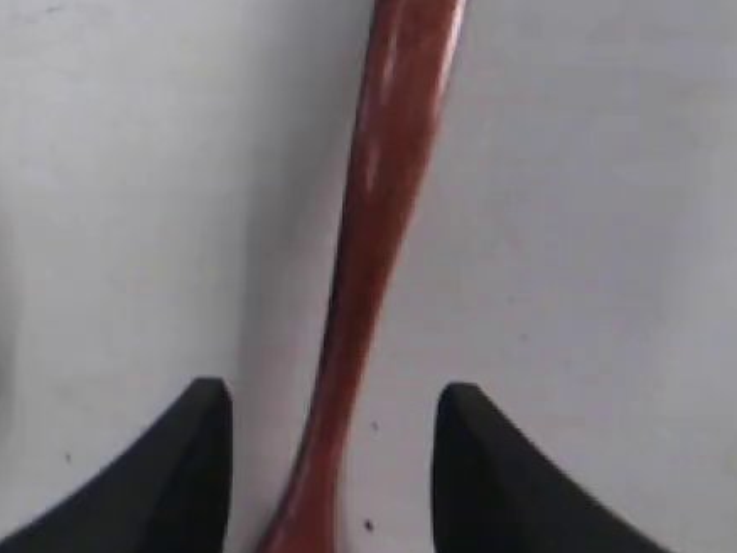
[request] Which of pixel column 98, row 179 and pixel column 726, row 339 is the camera farther from?
[reply] pixel column 726, row 339
[request] Quick one: depth of pixel column 166, row 228, in millimeters?
[reply] 150 millimetres
[request] Find the depth of the wooden spoon located at column 392, row 149. [millimeters]
[reply] 142 millimetres
[request] Please tell me whether pixel column 464, row 486 or pixel column 129, row 277 is farther from the camera.
[reply] pixel column 129, row 277
[request] If I drew a straight line from the table located at column 653, row 115 to the wooden spoon located at column 392, row 149, how long would it be, in millimeters?
[reply] 51 millimetres
